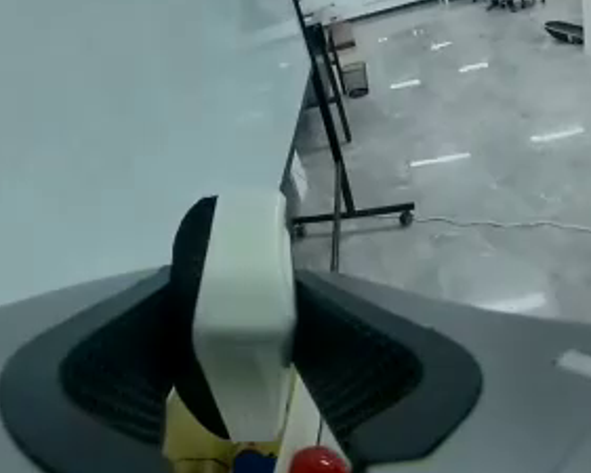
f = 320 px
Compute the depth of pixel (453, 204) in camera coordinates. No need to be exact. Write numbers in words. one hundred fifty-two centimetres
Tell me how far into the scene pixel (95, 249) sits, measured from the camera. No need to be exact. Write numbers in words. seventeen centimetres
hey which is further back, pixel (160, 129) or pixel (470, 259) pixel (470, 259)
